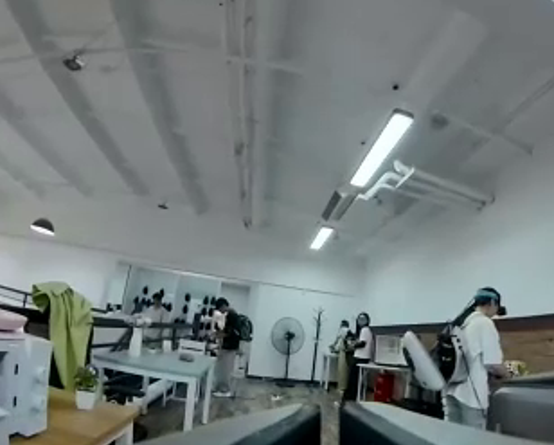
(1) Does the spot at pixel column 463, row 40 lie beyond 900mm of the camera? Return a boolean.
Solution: true
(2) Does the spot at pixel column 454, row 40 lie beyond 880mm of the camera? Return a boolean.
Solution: true
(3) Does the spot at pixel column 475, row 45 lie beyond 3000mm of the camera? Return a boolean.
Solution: false
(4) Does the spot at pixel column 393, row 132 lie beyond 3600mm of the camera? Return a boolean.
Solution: false
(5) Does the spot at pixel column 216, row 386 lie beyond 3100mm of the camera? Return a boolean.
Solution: true
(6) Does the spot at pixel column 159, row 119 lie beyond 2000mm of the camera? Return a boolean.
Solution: true
